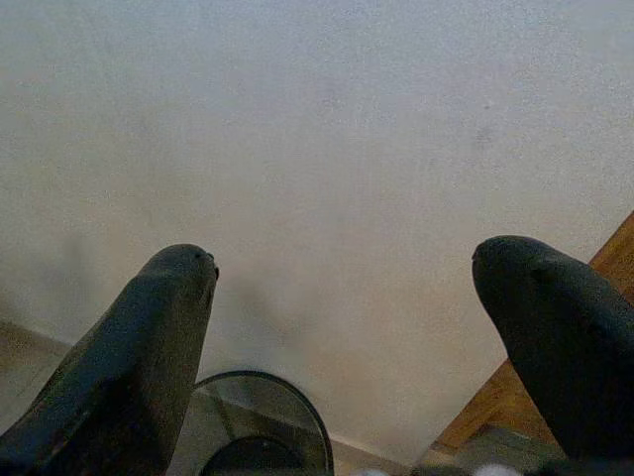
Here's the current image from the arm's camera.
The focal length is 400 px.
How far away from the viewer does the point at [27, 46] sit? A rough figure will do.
12 in
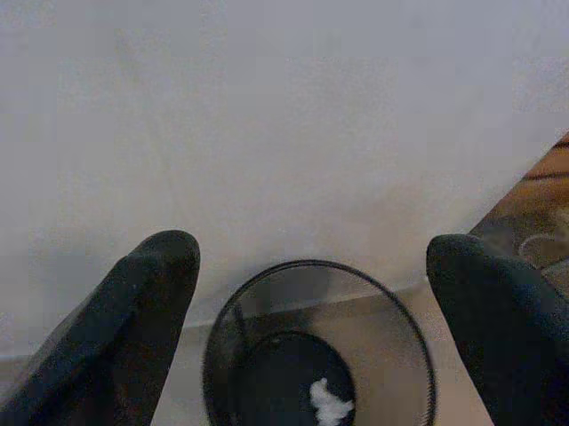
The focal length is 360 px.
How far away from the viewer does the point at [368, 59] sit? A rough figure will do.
10 in
